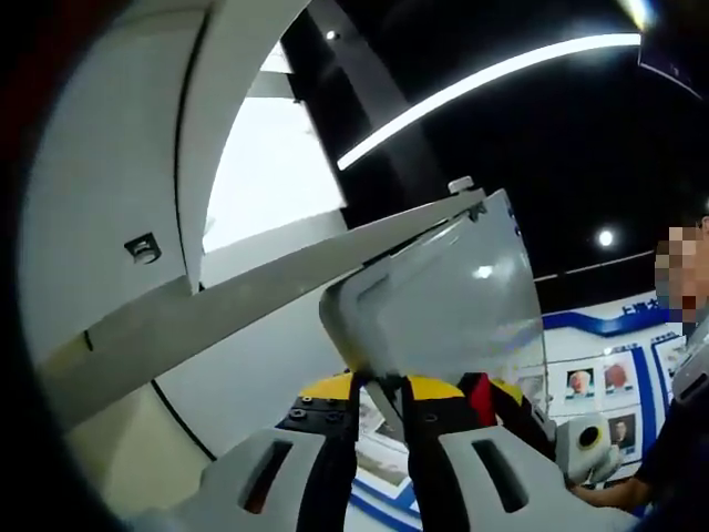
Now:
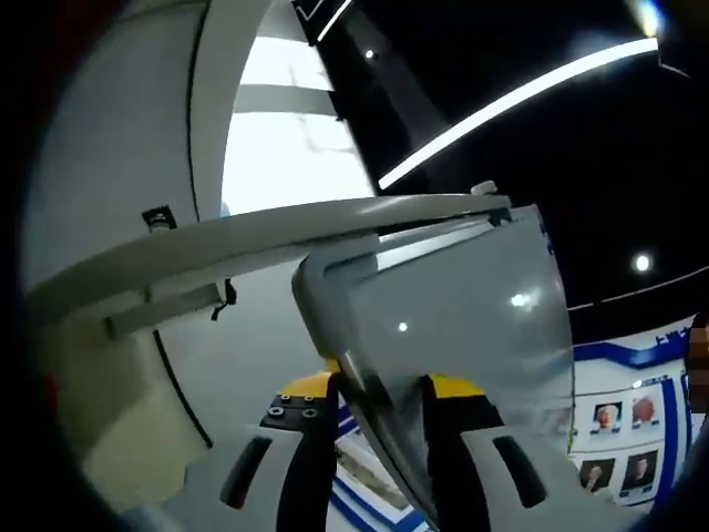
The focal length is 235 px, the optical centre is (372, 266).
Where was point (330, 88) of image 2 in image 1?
[289, 70]
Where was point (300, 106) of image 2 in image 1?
[259, 91]
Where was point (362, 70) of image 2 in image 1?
[322, 50]
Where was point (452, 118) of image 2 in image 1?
[412, 97]
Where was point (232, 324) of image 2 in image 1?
hidden
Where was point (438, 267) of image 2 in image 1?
[434, 277]
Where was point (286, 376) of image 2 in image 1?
[262, 367]
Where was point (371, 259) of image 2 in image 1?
[388, 279]
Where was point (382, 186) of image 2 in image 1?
[341, 167]
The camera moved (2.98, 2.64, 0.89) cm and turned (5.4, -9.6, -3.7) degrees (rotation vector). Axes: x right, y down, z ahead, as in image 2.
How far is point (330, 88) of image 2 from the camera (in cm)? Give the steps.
In image 1: (289, 70)
Lens distortion: too large to triangulate
Depth ≈ 286.4 cm
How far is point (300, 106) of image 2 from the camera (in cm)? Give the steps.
In image 1: (259, 91)
Lens distortion: too large to triangulate
Depth ≈ 248.7 cm
